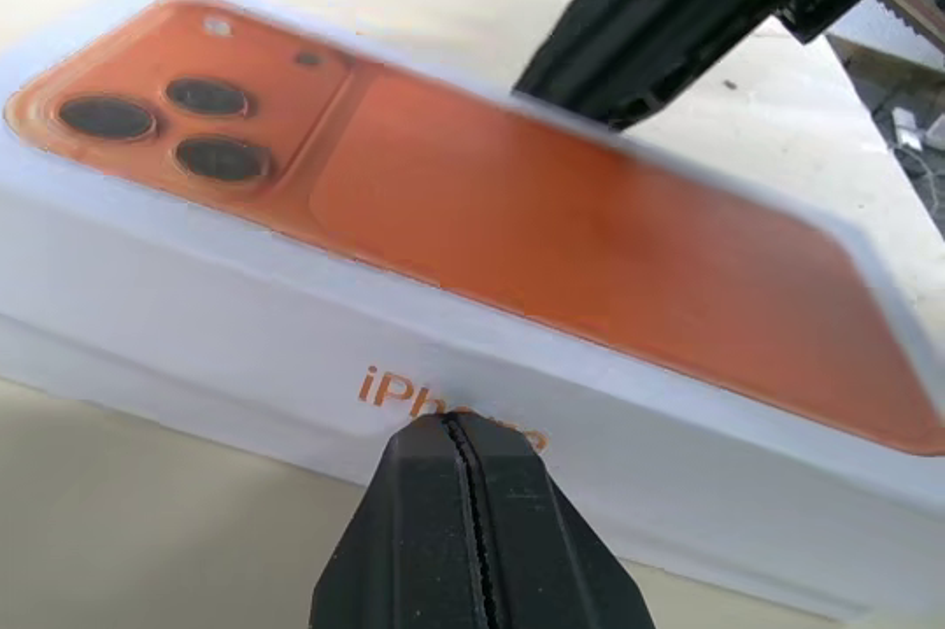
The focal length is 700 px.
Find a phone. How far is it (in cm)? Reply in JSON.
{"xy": [374, 162], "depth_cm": 11.8}
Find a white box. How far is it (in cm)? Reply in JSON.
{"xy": [116, 293], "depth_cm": 9.8}
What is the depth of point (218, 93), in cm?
12.1
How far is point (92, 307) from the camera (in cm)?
10.1
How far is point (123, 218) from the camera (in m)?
0.091
